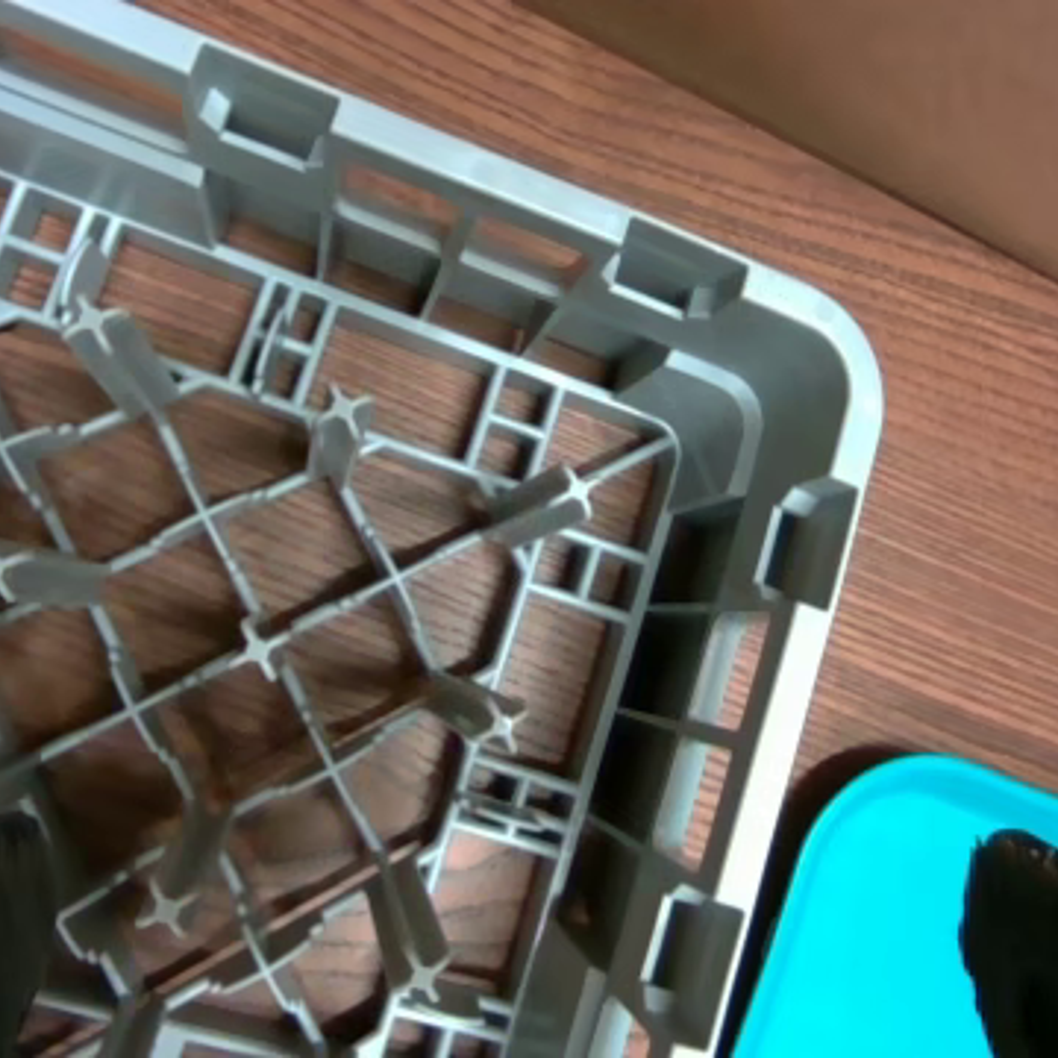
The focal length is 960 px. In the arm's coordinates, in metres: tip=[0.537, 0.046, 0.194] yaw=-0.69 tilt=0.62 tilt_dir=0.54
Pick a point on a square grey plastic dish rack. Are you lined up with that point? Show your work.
Square grey plastic dish rack: pixel (730, 386)
Going straight down, the gripper lands at: (359, 721)
Offset right in the picture ≈ 0.090 m
Offset up in the picture ≈ 0.092 m
Picture right, in the arm's axes = (cos(yaw), sin(yaw)) = (cos(-0.69), sin(-0.69)) = (0.771, -0.637)
Picture up, in the arm's axes = (-sin(yaw), cos(yaw)) = (0.637, 0.771)
Move = offset right * picture right + offset up * picture up = 0.090 * (0.771, -0.637) + 0.092 * (0.637, 0.771) = (0.128, 0.014) m
Goal = tip + move = (0.537, 0.046) + (0.128, 0.014) = (0.665, 0.060) m
Distance to move = sqrt(0.128^2 + 0.014^2) = 0.129 m
Lined up (within 0.02 m)? 0.129 >= 0.02, so no
